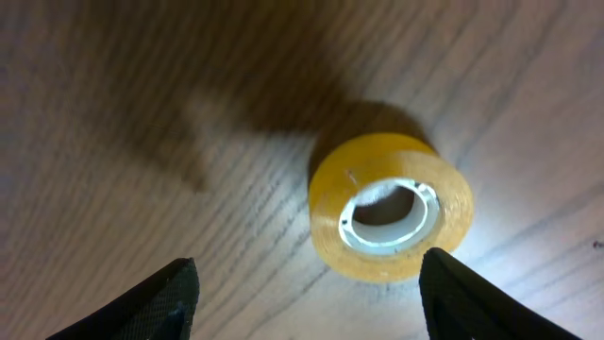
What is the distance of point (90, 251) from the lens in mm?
130

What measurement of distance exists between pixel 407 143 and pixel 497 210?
56 mm

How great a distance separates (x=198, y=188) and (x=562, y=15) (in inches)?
5.35

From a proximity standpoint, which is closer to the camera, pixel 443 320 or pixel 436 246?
pixel 443 320

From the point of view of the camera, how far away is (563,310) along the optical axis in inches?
5.90

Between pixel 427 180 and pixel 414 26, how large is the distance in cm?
4.9

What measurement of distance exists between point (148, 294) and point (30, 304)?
121mm

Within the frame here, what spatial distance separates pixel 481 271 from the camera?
138 millimetres

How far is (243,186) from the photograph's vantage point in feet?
0.39

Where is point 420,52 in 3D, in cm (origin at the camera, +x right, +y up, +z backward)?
(4.0, 3.8, -9.9)

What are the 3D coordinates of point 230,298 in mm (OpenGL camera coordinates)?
(-32, -61, -142)

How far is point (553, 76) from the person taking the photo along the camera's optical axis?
4.06 inches

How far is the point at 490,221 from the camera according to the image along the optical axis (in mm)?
127

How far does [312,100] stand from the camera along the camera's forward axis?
0.10 m

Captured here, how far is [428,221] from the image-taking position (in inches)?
4.33

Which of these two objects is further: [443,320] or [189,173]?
[189,173]

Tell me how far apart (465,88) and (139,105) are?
0.369 feet

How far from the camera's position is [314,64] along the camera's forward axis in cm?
10.1

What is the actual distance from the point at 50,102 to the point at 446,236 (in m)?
0.15

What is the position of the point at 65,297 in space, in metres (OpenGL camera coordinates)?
(-0.108, -0.059, -0.140)
